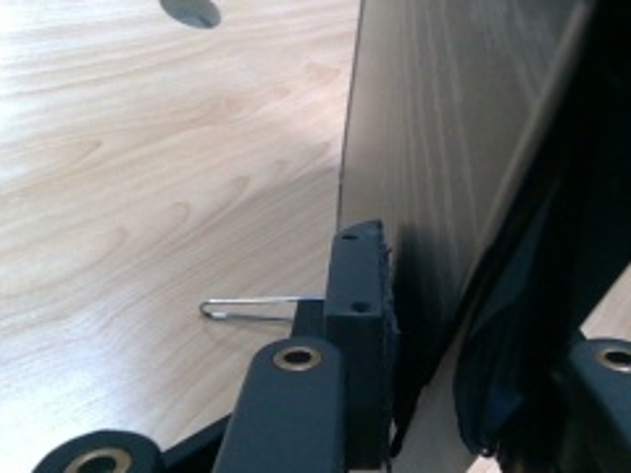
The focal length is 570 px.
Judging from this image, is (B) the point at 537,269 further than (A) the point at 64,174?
No

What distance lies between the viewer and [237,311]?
32.2cm

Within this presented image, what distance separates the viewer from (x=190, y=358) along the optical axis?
0.969ft

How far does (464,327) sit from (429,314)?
0.044 ft

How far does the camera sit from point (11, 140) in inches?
13.25

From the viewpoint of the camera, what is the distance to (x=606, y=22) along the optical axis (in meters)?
0.042

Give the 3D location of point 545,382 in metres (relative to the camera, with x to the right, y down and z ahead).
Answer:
(0.031, 0.020, 0.074)

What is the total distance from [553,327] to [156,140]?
0.346 m

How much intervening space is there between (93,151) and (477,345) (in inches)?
12.99

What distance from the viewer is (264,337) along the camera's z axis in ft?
1.043

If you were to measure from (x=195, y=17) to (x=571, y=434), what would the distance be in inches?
18.40

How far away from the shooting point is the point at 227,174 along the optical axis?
0.383 meters

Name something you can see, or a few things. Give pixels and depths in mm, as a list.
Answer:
- thin metal pin (256, 306): 328 mm

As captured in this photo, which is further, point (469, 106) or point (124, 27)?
point (124, 27)

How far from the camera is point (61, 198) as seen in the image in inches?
12.82

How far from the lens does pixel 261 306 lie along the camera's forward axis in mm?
330

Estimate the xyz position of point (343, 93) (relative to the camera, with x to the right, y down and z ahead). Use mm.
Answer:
(25, -121, 490)

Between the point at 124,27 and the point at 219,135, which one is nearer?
the point at 219,135
